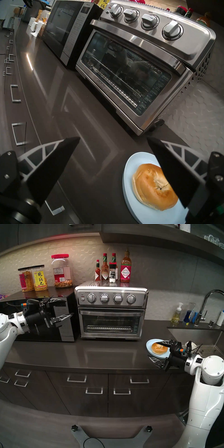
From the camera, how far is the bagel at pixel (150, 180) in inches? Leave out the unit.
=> 7.3
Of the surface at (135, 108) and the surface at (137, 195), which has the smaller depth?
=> surface at (137, 195)
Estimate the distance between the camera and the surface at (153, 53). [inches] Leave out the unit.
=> 8.9
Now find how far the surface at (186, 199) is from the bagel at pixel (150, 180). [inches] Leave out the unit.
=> 5.9
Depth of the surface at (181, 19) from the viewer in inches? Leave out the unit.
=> 8.1
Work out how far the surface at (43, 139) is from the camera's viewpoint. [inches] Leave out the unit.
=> 7.4
